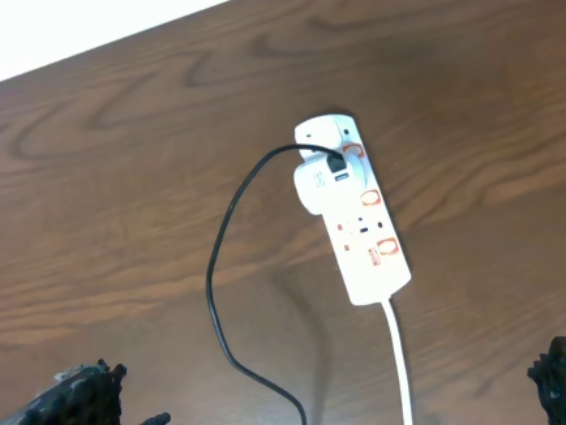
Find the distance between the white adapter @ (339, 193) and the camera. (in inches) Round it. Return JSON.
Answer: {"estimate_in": 16}
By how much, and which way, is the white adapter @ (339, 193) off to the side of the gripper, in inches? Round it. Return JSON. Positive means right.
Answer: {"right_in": 1}
